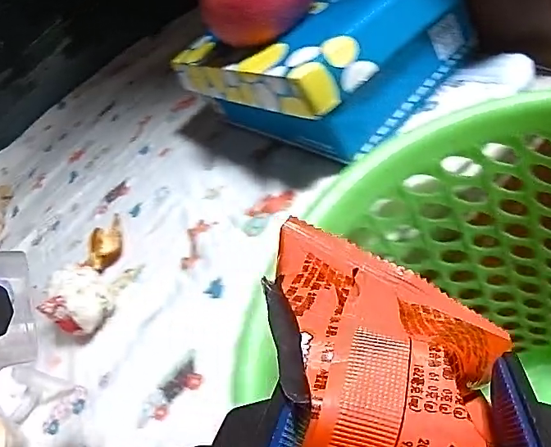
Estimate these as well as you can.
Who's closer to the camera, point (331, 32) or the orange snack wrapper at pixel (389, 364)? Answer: orange snack wrapper at pixel (389, 364)
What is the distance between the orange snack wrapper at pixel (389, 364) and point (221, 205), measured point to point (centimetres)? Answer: 32
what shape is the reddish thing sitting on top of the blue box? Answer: it looks round, though its top is cut off by the edge of the photo.
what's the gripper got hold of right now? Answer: it's holding a shiny orange-red packet with printed text on it.
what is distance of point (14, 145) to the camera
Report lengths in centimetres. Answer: 82
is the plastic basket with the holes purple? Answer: no, the basket is bright green.
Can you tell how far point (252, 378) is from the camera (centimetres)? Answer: 21
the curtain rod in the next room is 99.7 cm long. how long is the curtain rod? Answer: the curtain rod is 99.7 cm long.
